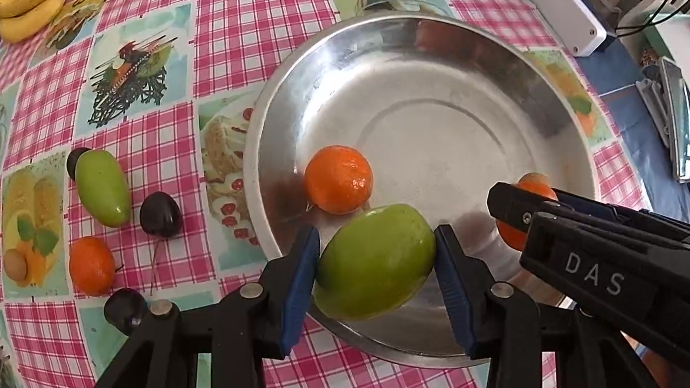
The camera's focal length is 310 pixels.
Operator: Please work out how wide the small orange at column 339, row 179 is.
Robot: 3.6 centimetres
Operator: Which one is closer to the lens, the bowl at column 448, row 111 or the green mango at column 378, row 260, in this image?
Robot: the green mango
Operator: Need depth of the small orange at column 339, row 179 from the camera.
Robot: 15.4 centimetres
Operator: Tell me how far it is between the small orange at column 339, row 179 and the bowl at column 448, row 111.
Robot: 10.7 centimetres
